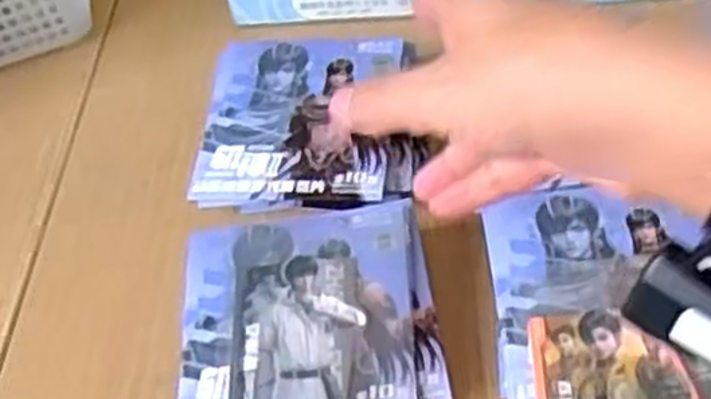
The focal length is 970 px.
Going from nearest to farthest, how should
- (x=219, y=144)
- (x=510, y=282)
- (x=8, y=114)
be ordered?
(x=510, y=282), (x=219, y=144), (x=8, y=114)

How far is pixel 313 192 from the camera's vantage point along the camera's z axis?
629 millimetres

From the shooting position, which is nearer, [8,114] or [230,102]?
[230,102]

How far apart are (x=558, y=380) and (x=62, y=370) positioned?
0.293 meters

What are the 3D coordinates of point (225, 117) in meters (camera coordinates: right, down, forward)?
(-0.088, -0.056, 0.668)

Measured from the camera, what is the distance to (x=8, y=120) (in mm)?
756

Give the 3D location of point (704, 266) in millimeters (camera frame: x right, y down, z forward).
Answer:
(112, 21, 306)

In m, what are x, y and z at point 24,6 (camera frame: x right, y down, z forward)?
(-0.249, -0.146, 0.747)

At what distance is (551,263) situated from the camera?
1.802 ft

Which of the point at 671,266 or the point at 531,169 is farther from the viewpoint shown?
the point at 531,169

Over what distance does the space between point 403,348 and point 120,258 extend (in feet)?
0.687

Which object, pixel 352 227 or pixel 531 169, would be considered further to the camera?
pixel 352 227

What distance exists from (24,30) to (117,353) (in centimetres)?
30.7

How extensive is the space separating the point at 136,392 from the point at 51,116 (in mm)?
268

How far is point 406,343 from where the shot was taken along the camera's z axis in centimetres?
53.4

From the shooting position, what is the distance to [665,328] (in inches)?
12.39

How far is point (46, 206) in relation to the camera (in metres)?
0.683

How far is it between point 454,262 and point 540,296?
7.0cm

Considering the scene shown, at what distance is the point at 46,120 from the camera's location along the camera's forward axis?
748mm

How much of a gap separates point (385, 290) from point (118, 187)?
0.228 meters

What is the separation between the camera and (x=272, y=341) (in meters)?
0.544

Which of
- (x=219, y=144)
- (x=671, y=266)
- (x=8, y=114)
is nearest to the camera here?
(x=671, y=266)

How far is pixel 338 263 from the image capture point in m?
0.563
